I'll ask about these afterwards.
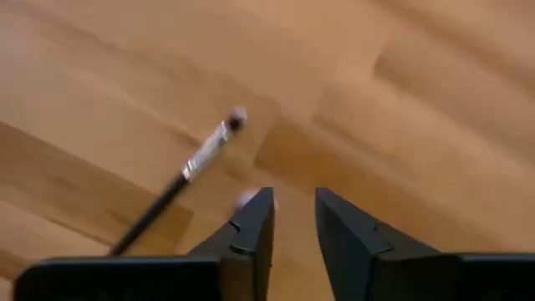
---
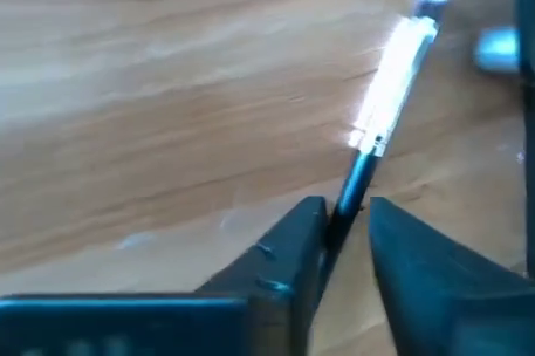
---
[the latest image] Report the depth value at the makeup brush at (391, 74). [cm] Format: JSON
{"estimate_cm": 11}

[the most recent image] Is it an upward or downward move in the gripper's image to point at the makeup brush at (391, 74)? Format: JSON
{"estimate": "up"}

